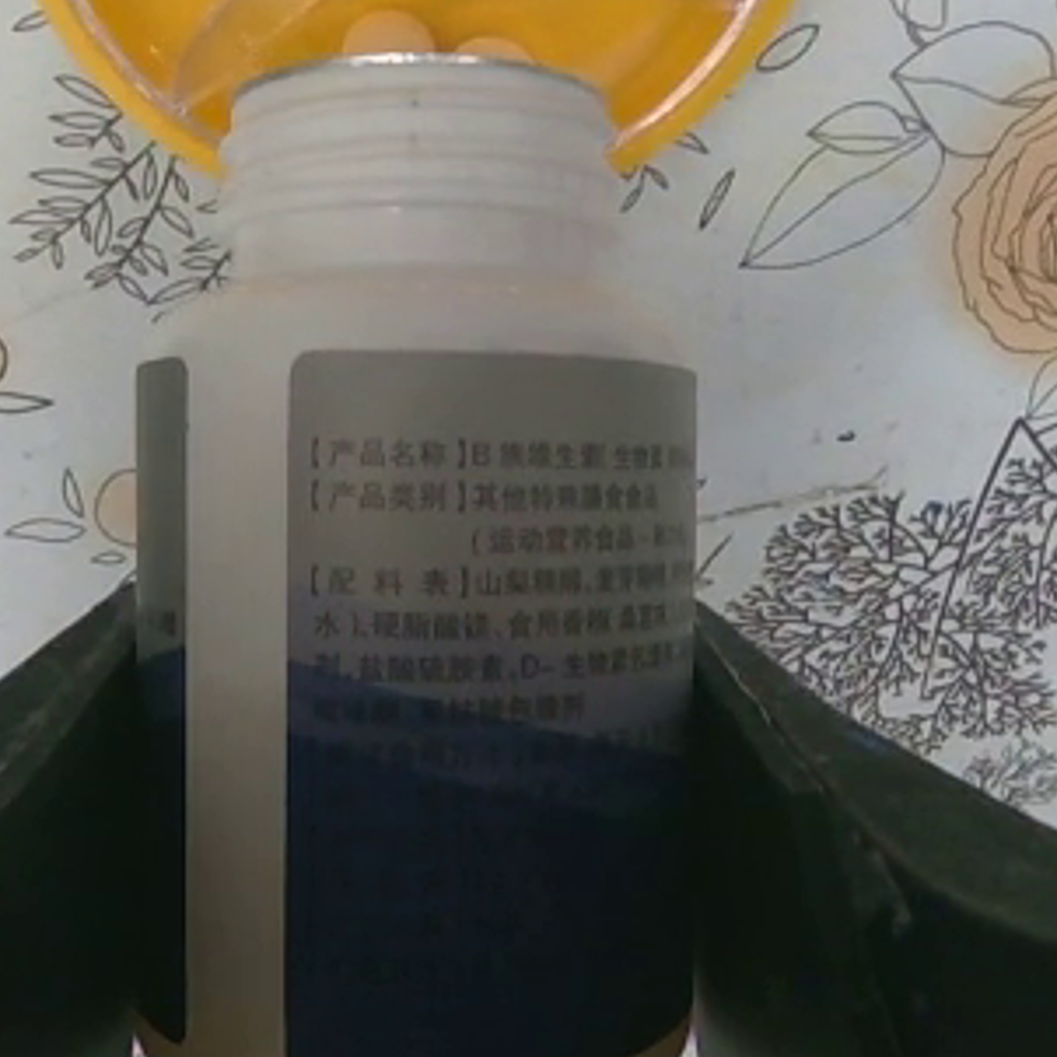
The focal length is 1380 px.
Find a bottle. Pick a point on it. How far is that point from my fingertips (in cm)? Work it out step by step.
Where the fingertips would meet: at (418, 623), depth ≈ 14.9 cm
Bottle: at (425, 435), depth ≈ 10.2 cm
Ahead = object depth − fingertip depth = 10.2 − 14.9 = -4.7 cm
Right of the fingertips ≈ 0.1 cm
Down from the fingertips ≈ -2.0 cm
Distance = √(ahead² + right² + down²) = √((-4.7)² + 0.1² + (-2.0)²) = 5.1 cm
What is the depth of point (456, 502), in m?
0.102
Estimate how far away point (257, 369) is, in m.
0.105
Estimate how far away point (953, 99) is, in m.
0.155
